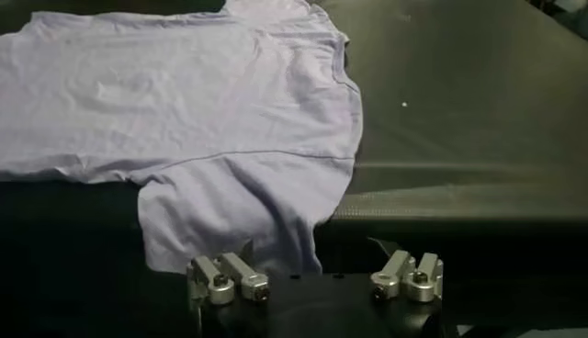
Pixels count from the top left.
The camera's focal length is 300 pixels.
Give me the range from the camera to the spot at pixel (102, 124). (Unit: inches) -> 13.6 in
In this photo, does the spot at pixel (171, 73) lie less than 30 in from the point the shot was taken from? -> yep
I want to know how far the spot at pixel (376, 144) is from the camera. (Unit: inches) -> 13.0 in
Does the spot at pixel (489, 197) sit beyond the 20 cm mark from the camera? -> yep
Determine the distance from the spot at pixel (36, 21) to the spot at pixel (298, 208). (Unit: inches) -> 25.1 in
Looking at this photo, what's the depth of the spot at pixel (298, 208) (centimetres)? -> 27.0 cm
